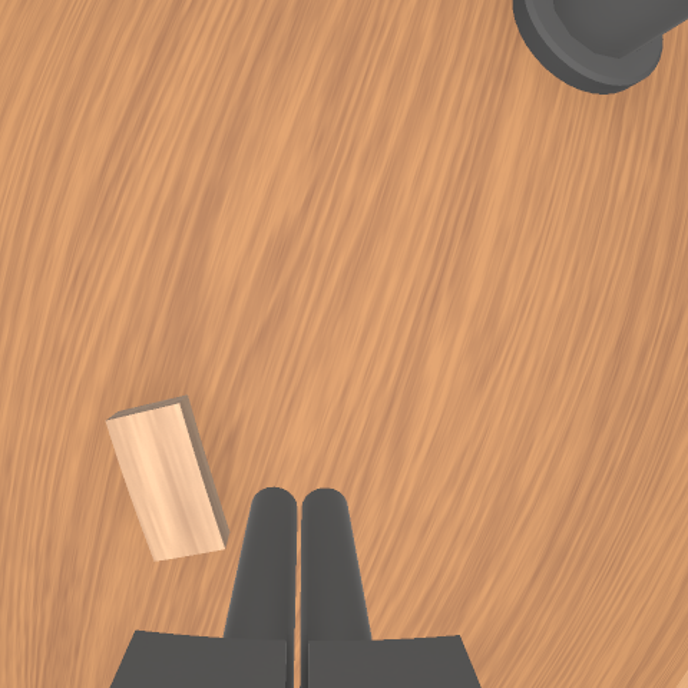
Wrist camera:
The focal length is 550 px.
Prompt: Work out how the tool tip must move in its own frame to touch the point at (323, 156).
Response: right by 0.4 inches, up by 4.5 inches, forward by 5.6 inches

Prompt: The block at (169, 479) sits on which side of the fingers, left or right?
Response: left

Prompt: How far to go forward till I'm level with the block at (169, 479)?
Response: 4.6 inches

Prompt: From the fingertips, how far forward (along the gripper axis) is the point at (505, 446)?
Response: 5.5 inches

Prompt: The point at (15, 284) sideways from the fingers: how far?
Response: left by 5.9 inches

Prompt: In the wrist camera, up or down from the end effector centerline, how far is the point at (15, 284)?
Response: up by 2.2 inches

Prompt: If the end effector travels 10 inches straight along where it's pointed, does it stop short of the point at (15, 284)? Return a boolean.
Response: false

